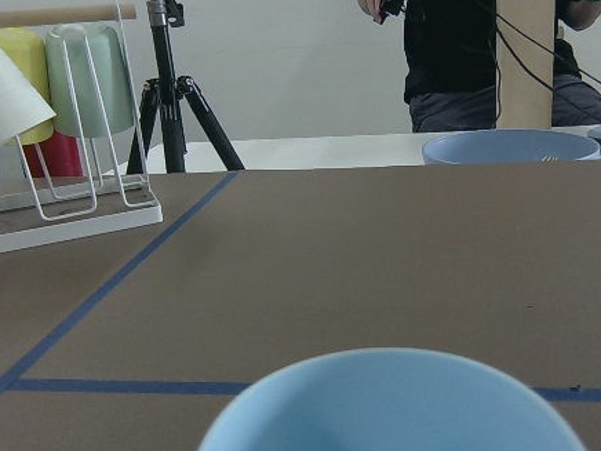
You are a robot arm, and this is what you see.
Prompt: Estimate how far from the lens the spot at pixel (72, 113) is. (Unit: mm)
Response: 540 mm or so.

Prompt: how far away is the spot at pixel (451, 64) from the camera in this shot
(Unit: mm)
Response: Maybe 1511 mm.

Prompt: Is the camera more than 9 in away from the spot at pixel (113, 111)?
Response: Yes.

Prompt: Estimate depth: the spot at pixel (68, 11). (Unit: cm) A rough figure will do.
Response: About 53 cm from the camera.

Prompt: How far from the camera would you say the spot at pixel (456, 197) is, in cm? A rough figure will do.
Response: 54 cm, roughly.

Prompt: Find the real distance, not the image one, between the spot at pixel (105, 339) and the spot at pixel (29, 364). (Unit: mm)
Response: Straight line: 38 mm.

